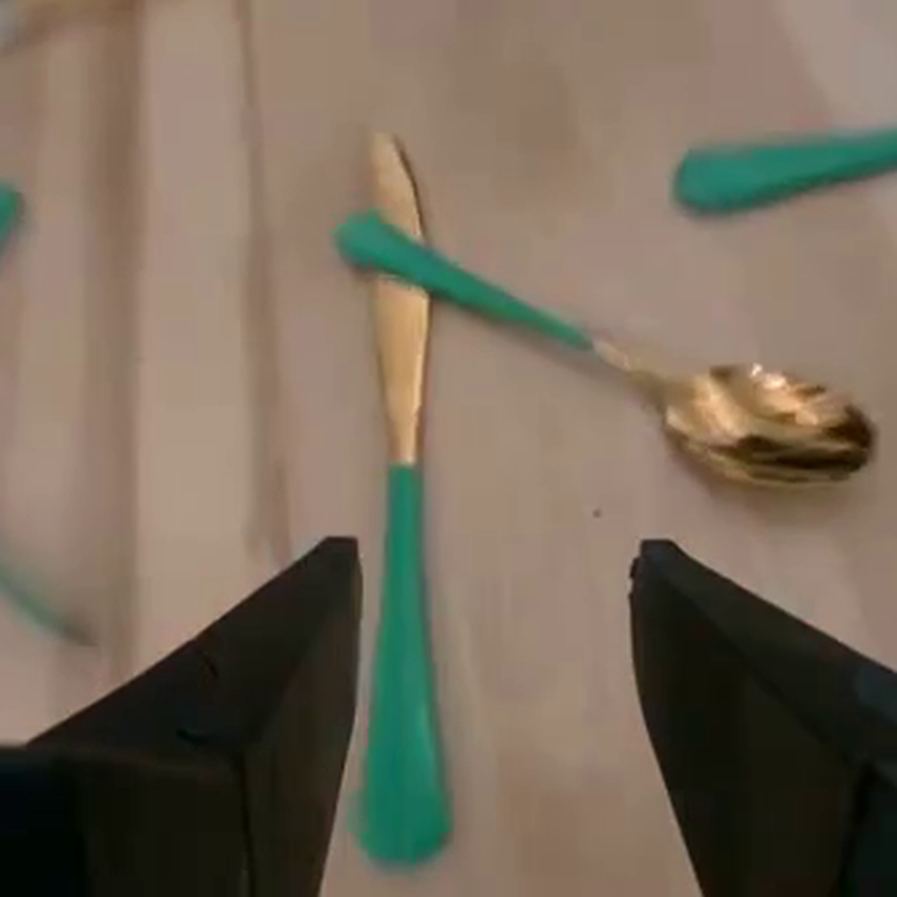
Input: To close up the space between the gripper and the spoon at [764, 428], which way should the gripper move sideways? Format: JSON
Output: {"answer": "right"}
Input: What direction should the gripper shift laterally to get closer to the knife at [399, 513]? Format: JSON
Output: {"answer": "left"}
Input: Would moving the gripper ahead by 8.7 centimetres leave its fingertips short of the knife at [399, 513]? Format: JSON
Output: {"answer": true}
